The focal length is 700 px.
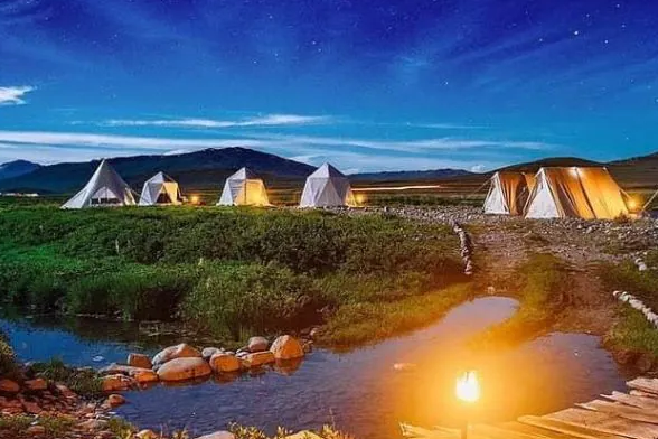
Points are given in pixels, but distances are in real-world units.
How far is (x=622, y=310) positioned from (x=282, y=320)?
8360 millimetres

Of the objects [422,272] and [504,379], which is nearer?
[504,379]

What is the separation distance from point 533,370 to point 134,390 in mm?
7126

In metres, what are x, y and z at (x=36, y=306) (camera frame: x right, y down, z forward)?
(-8.63, 2.57, 22.03)

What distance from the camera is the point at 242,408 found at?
37.3ft

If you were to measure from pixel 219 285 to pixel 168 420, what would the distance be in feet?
28.0

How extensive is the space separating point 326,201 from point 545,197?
79.3 feet

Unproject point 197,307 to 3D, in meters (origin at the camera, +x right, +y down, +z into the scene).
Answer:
(-3.32, 2.25, 18.53)

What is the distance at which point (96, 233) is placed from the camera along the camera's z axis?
3379 centimetres

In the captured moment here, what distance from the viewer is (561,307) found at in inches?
702

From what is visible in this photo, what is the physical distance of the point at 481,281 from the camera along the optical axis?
22.6m

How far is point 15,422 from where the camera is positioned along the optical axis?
9.55 meters

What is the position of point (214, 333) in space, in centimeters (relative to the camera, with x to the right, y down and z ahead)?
(-268, 269, 1712)

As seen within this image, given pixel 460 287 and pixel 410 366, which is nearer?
pixel 410 366

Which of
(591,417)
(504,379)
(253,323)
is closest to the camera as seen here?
(591,417)

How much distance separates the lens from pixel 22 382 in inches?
487

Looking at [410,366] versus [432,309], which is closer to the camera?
[410,366]

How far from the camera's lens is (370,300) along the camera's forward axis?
19385 millimetres

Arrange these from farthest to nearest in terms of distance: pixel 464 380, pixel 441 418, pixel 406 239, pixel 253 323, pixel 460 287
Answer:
pixel 406 239 → pixel 460 287 → pixel 253 323 → pixel 441 418 → pixel 464 380

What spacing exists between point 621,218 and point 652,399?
99.5 ft

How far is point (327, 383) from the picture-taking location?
41.2ft

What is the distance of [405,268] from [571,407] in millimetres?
12635

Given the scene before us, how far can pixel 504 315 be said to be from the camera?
1792cm
